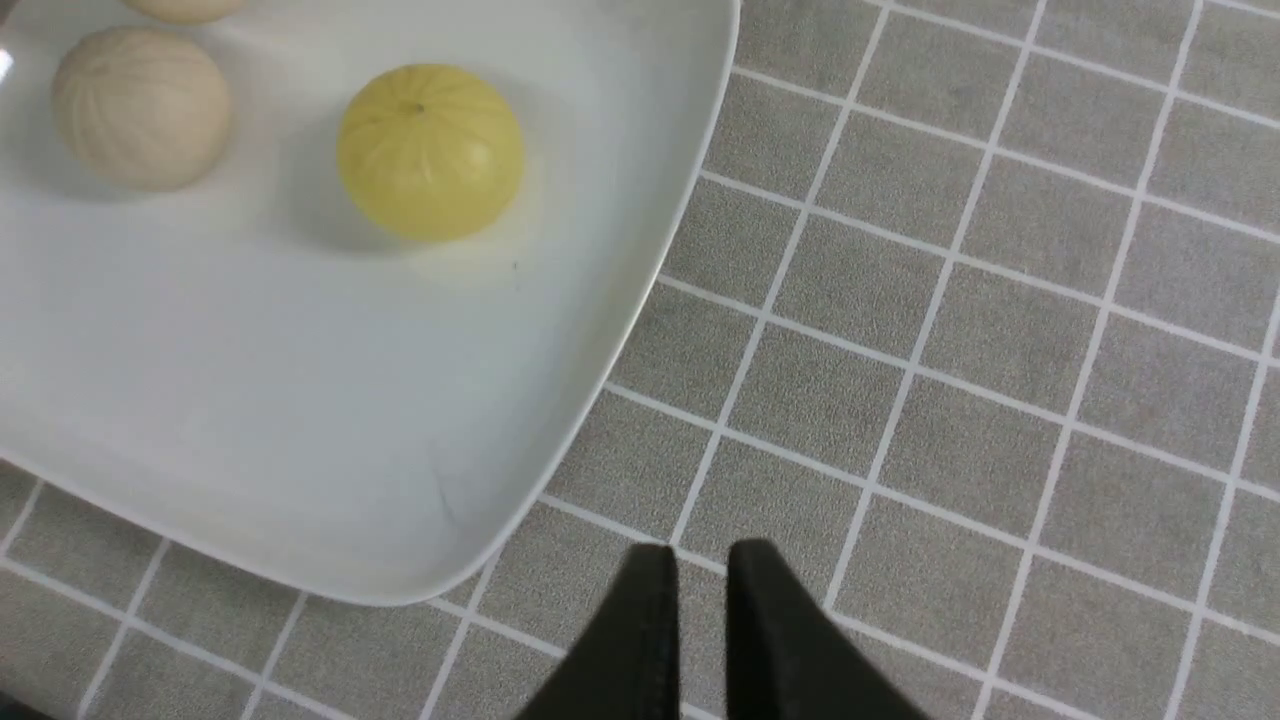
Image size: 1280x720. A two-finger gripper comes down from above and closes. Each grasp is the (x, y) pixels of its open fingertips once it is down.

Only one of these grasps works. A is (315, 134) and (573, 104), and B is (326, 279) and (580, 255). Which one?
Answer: A

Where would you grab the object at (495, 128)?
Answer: [[338, 237], [549, 112]]

